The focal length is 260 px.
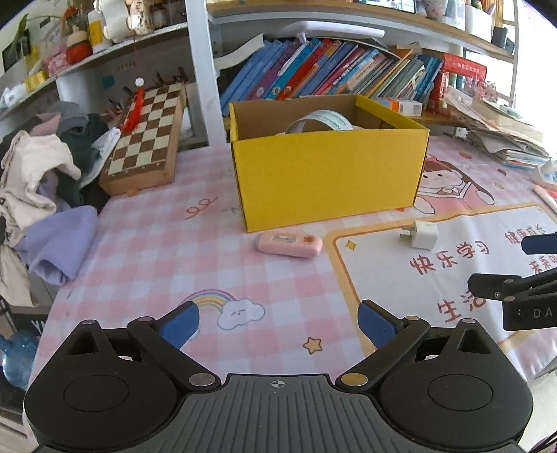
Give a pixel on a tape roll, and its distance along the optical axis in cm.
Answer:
[321, 120], 26.1 cm

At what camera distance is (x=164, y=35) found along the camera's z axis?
53.5cm

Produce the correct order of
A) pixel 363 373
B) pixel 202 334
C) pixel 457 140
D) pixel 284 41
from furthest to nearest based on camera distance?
pixel 457 140, pixel 284 41, pixel 202 334, pixel 363 373

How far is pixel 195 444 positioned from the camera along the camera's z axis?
37mm

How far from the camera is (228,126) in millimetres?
544

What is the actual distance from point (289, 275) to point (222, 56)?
494 mm

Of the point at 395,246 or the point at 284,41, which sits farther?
the point at 284,41

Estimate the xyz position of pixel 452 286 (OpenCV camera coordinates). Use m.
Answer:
(0.185, 0.050, 0.231)

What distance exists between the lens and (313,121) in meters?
0.265

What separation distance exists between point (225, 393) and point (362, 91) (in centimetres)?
71.5

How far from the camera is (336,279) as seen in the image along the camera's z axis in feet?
0.833

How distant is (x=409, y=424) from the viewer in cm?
4.0

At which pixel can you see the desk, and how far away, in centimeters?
(139,264), 28.5 centimeters

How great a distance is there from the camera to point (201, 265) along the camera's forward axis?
0.921 feet

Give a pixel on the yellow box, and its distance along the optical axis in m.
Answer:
(327, 174), 0.277 m

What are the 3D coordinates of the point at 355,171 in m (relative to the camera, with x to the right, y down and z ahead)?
(0.086, -0.078, 0.281)

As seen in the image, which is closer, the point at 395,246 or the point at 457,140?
the point at 395,246

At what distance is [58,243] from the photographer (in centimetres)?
25.7

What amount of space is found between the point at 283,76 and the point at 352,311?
557 millimetres

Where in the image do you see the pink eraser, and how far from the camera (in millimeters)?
(289, 244), 271 millimeters

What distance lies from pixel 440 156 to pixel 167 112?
0.590 m
